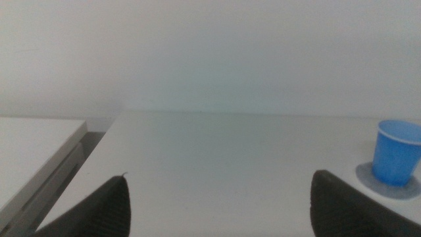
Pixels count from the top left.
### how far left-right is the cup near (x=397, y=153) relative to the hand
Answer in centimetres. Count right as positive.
24.5

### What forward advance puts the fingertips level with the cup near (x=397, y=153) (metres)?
0.250

